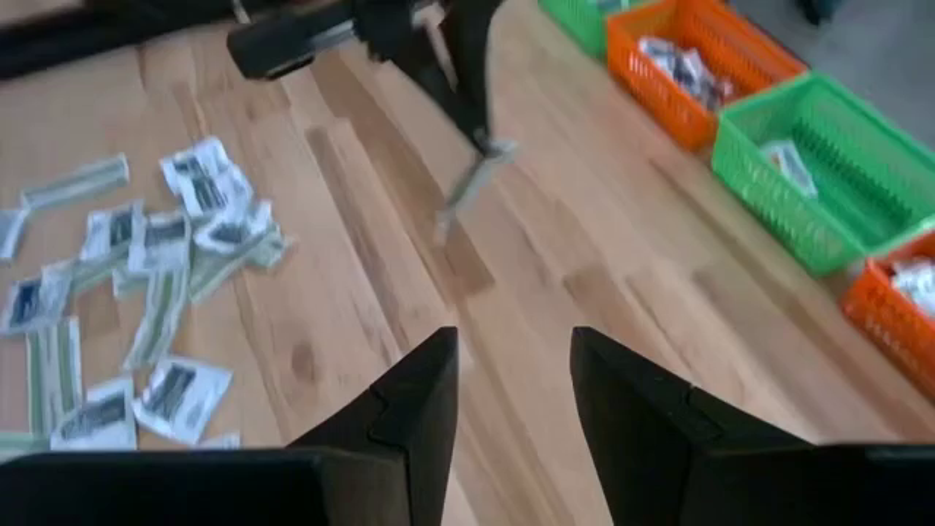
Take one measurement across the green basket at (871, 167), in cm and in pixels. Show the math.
Physical span ~ 12.1 cm
Edge pixels: (767, 224), (880, 115)
Span in pixels = sqrt((880 - 767)**2 + (224 - 115)**2) = 157 px
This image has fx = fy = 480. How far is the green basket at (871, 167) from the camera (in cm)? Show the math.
Depth = focal length * physical span / span in pixels = 480 * 12.1 / 157 = 37.0 cm
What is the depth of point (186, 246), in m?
0.380
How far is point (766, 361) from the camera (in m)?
0.332
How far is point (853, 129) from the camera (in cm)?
38.1
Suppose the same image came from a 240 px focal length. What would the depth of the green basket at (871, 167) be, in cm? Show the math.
Depth = focal length * physical span / span in pixels = 240 * 12.1 / 157 = 18.5 cm
